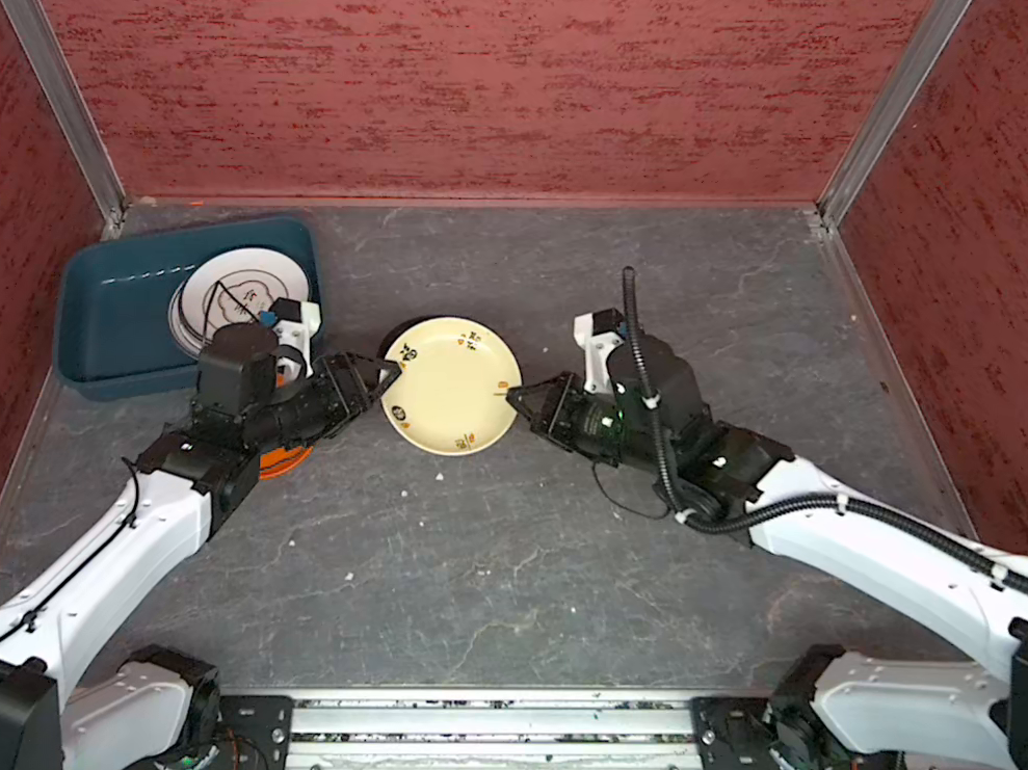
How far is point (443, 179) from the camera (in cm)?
124.9
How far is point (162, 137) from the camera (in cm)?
118.5
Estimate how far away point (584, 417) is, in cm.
71.1
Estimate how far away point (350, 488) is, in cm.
92.9
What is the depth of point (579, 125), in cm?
115.8
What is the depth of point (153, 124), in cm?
117.0
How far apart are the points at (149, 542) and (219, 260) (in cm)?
62.5
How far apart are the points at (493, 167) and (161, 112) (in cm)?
52.3
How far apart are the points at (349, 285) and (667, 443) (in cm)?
62.8
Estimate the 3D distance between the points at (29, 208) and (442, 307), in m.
0.59
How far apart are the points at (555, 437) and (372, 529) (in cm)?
31.0
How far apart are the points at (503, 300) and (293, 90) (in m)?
0.44
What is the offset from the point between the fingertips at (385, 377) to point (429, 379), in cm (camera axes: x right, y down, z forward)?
4.9, 0.2, -0.5
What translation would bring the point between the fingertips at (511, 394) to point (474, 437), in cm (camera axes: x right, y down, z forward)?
-4.1, 4.3, -1.9
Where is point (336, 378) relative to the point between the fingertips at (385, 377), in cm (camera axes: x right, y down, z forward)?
-4.0, -1.2, -9.9
